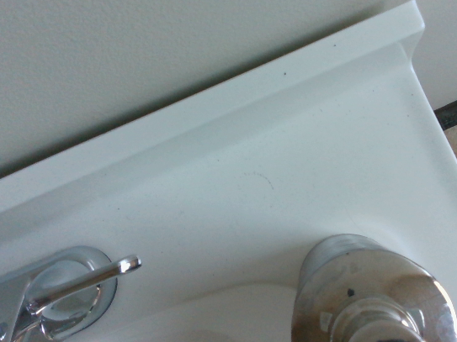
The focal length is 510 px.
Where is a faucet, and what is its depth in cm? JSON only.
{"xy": [57, 295], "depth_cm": 26.3}
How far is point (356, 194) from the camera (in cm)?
32.9
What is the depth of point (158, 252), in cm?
33.2
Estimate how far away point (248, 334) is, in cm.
32.5
